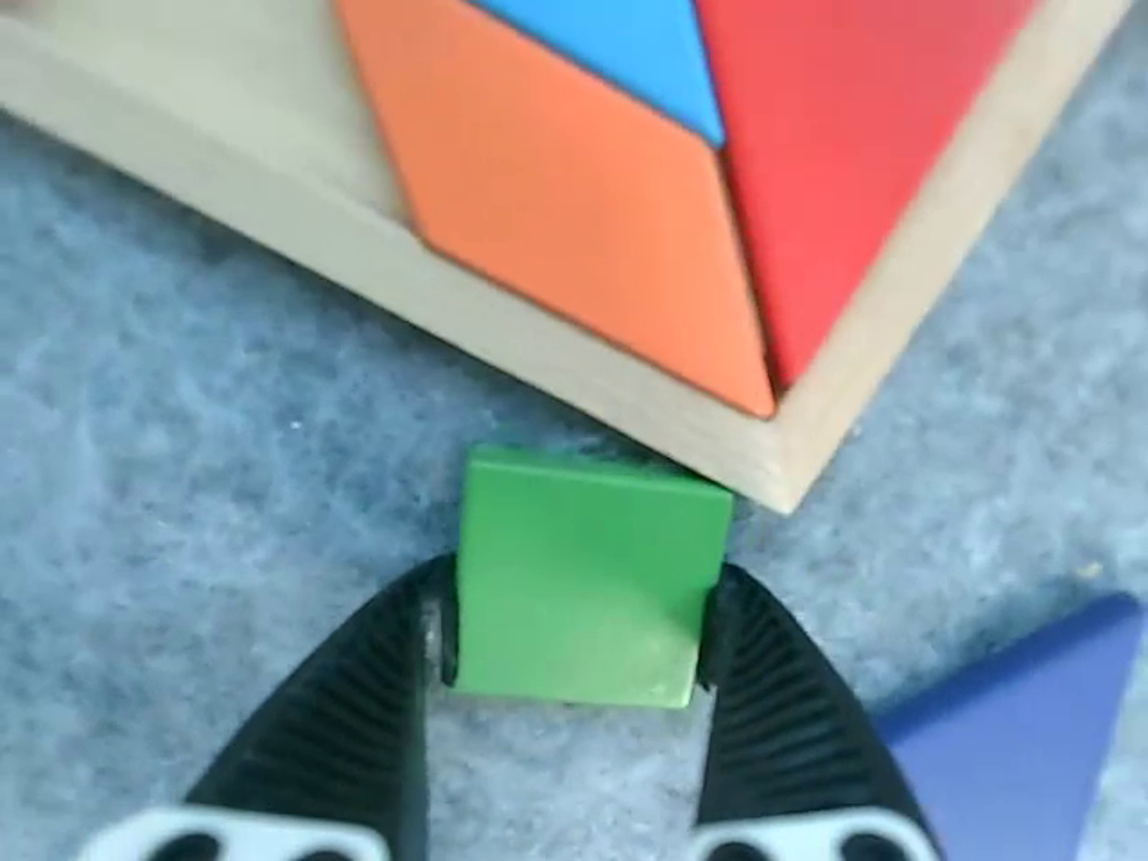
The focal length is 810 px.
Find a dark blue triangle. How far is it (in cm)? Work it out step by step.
Pixel: (1014, 736)
Endpoints: (1002, 653), (1086, 820)
Size in the image = √((1086 − 1002)² + (820 − 653)²) = 187 px
True size ≈ 2.8 cm
Distance = focal length × true size / size in the image = 810 × 2.8 / 187 = 12.1 cm
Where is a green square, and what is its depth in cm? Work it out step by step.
Pixel: (591, 574)
Endpoints: (450, 563), (707, 605)
Size in the image = √((707 − 450)² + (605 − 563)²) = 260 px
True size ≈ 3.4 cm
Distance = focal length × true size / size in the image = 810 × 3.4 / 260 = 10.6 cm
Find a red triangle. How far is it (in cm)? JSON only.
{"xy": [843, 126], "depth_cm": 9.1}
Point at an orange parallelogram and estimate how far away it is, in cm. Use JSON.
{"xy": [574, 200], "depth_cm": 9.3}
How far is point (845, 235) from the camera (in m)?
0.094
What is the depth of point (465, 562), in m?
0.105
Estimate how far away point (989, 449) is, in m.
0.113
